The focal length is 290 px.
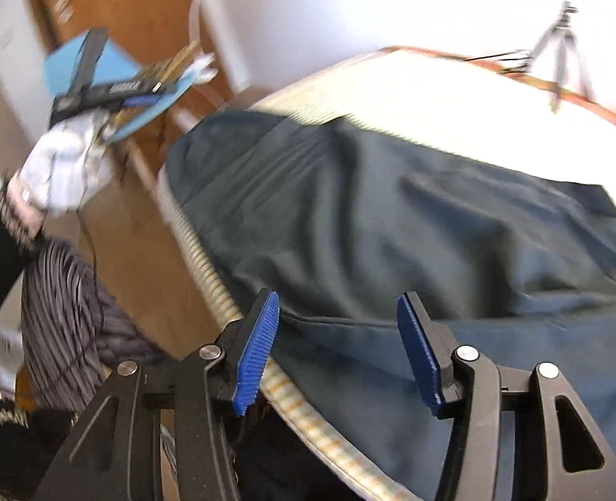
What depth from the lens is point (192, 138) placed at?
16.65 inches

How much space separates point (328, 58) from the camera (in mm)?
798

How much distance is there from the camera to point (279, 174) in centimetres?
31.1

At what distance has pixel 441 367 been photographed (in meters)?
0.06

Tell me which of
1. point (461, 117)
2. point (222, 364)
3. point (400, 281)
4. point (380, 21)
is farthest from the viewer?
point (380, 21)

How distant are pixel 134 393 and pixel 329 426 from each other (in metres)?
0.14

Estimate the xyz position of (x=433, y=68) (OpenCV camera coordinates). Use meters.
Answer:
(0.221, -0.324, 0.407)

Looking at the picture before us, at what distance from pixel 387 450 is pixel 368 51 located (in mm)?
851

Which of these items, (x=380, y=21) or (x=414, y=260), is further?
(x=380, y=21)

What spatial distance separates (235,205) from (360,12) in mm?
663

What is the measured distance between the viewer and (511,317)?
0.15 metres

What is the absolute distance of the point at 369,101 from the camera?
0.38m

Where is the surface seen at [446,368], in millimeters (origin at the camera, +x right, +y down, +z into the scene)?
(34, 30, 62)

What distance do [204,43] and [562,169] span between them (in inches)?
63.20

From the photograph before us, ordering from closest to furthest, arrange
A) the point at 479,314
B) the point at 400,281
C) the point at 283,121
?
the point at 479,314, the point at 400,281, the point at 283,121

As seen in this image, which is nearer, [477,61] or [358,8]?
[477,61]

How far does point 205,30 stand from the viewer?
1110mm

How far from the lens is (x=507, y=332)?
146mm

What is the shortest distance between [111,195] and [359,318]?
1.46 meters

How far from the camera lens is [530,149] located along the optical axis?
9.60 inches

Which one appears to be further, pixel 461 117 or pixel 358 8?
pixel 358 8

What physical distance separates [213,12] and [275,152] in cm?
137.7

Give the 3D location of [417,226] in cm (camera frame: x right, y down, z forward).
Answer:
(9.0, -1.9, 22.5)
